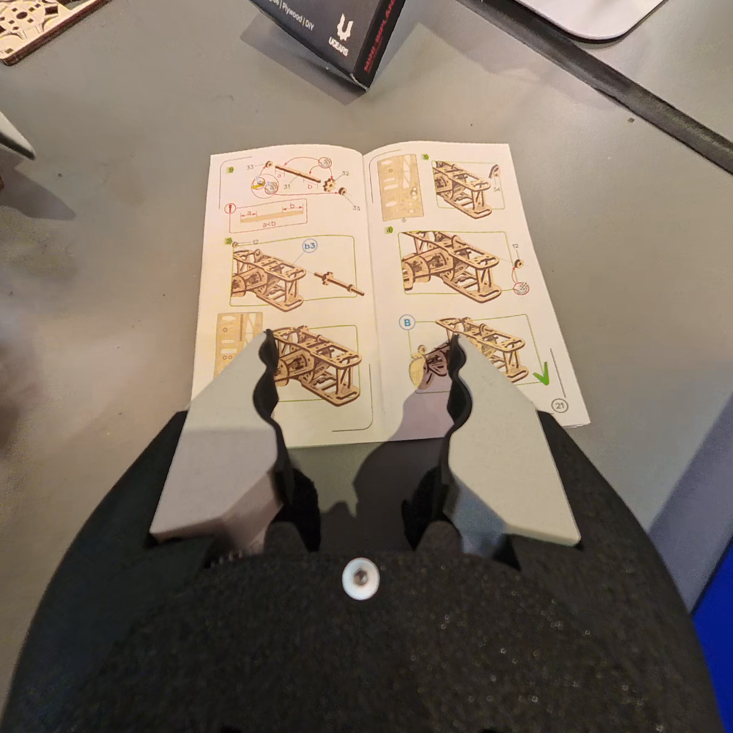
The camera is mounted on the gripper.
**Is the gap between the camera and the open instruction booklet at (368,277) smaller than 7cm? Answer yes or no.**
no

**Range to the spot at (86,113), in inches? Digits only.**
7.5

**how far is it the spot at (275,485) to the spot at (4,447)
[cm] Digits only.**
16.1

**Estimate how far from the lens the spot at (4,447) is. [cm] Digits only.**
14.0

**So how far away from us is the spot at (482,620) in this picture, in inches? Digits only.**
1.8

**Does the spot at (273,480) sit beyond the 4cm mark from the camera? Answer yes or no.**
yes

